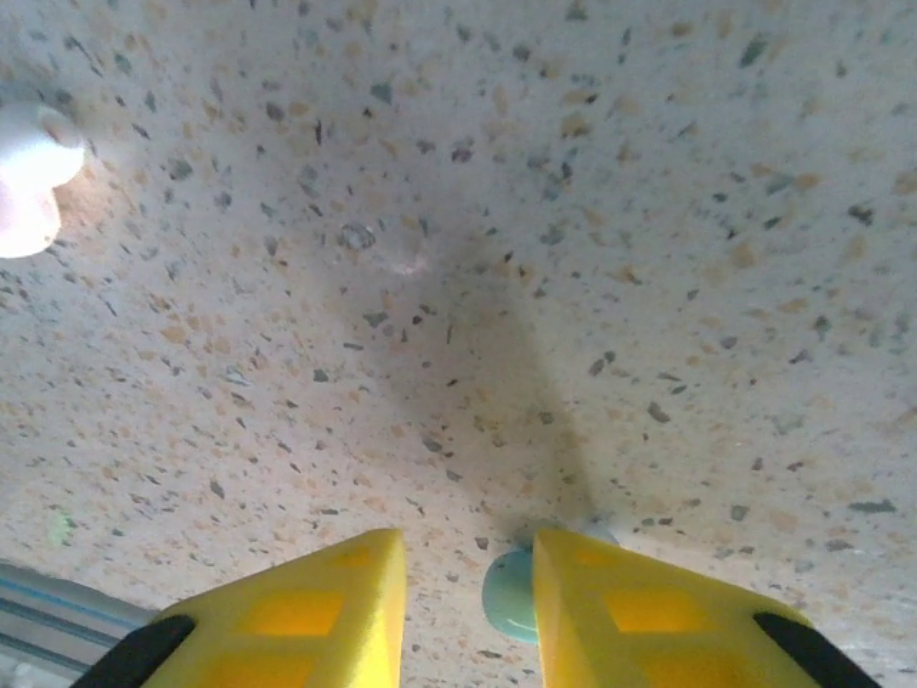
### Work out how much the end effector should move sideways and vertically to point at the loose pale earbud at (x=29, y=179).
left: 6.7 centimeters / up: 5.8 centimeters

### Work out how much the end effector should move sideways and vertically to point at the teal earbud at (x=507, y=602).
right: 0.7 centimeters / down: 1.3 centimeters

### How far ahead, along the approach direction, is the loose pale earbud at (x=29, y=179) from the gripper fingers?
around 1.8 centimeters

